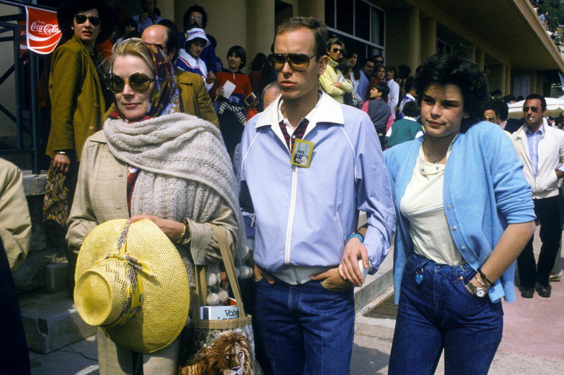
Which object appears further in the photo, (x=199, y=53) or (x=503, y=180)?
(x=199, y=53)

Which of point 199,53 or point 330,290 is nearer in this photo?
point 330,290

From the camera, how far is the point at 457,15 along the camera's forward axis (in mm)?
22672

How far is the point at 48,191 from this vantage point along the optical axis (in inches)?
170

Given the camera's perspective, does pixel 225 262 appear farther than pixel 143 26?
No

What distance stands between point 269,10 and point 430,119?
8.35 metres

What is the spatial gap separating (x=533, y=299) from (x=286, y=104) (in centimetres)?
536

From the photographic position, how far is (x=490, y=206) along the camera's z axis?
281cm

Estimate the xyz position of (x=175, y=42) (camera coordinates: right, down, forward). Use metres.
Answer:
(-0.86, -1.17, 4.83)

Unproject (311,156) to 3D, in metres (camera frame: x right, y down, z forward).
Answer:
(0.13, -0.14, 2.68)

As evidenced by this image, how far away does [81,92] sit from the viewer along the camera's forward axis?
4.44 m

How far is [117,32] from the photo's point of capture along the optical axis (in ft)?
20.7

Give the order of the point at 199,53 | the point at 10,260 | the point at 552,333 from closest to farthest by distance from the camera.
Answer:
the point at 10,260, the point at 552,333, the point at 199,53

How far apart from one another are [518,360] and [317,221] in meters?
3.17

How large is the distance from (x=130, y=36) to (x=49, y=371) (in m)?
3.44

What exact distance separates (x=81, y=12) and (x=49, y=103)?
0.88m

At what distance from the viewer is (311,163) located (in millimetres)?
2682

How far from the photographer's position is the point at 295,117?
9.26 feet

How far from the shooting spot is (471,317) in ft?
9.07

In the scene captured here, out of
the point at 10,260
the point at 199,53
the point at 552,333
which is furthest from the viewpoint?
the point at 199,53

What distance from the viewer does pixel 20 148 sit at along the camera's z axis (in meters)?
4.77

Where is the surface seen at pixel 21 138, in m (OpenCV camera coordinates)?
(-2.10, -0.39, 4.82)

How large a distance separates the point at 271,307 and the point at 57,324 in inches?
76.1
